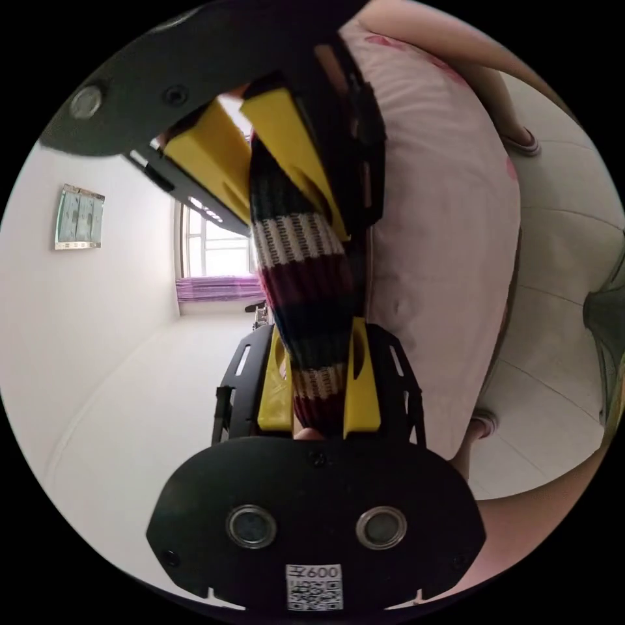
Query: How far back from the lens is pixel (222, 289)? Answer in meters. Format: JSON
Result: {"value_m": 4.45}
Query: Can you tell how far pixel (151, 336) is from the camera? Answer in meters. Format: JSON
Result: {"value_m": 2.93}
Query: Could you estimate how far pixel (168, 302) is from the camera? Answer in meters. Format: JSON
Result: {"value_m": 3.62}
